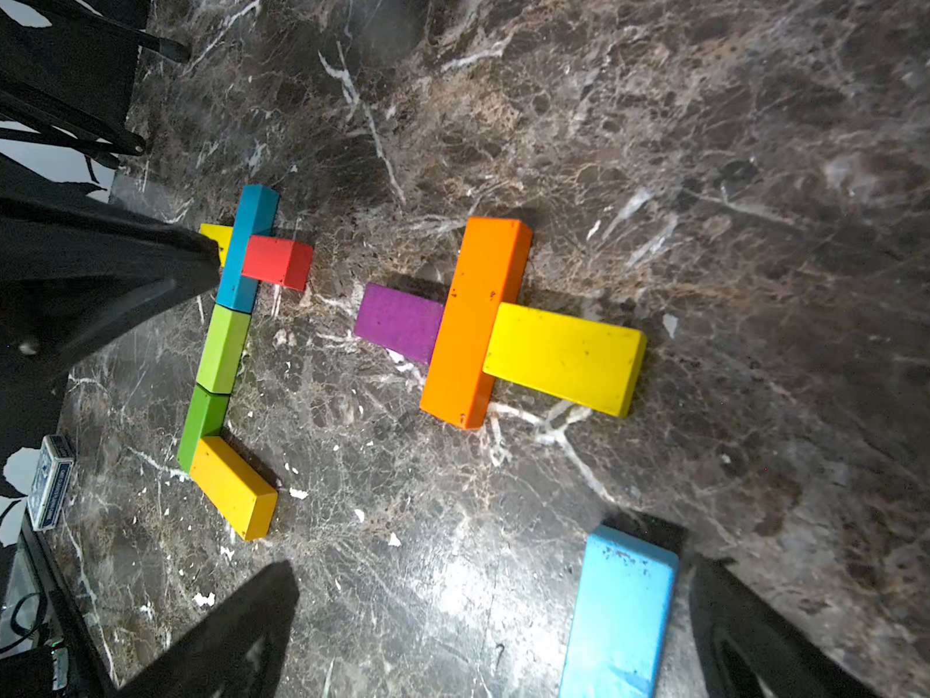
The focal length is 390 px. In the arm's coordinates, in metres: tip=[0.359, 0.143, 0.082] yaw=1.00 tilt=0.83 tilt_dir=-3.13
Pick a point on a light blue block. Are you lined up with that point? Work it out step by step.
Light blue block: at (619, 609)
Going straight down, the gripper lands at: (579, 530)
Offset right in the picture ≈ 0.017 m
Offset up in the picture ≈ -0.020 m
Picture right, in the arm's axes = (cos(yaw), sin(yaw)) = (cos(1.00), sin(1.00)) = (0.540, 0.841)
Picture up, in the arm's axes = (-sin(yaw), cos(yaw)) = (-0.841, 0.540)
Move = offset right × picture right + offset up × picture up = 0.017 × (0.540, 0.841) + (-0.020) × (-0.841, 0.540) = (0.026, 0.003) m
Goal = tip + move = (0.359, 0.143) + (0.026, 0.003) = (0.385, 0.146) m
Distance to move = √(0.026² + 0.003²) = 0.026 m
Lined up (within 0.02 m)? 0.026 ≥ 0.02, so no
